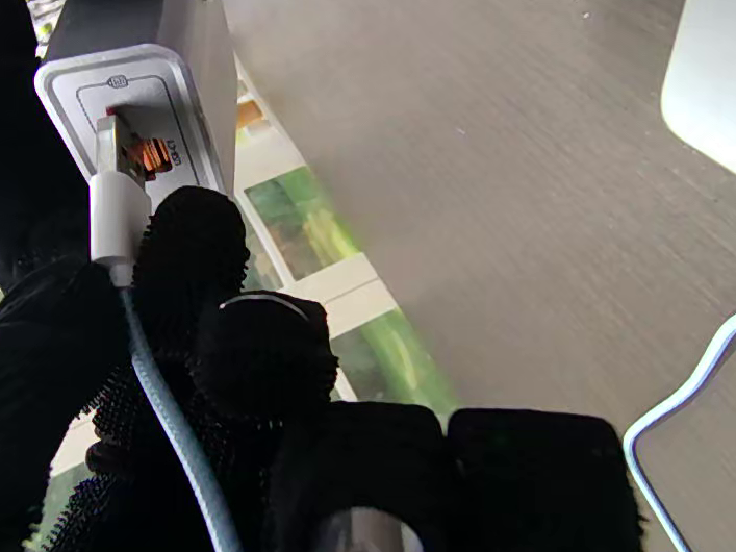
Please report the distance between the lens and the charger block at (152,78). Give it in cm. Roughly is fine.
Around 9 cm
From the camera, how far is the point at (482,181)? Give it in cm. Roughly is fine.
Around 30 cm
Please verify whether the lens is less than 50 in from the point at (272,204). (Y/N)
Y
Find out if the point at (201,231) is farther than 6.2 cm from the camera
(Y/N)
Y
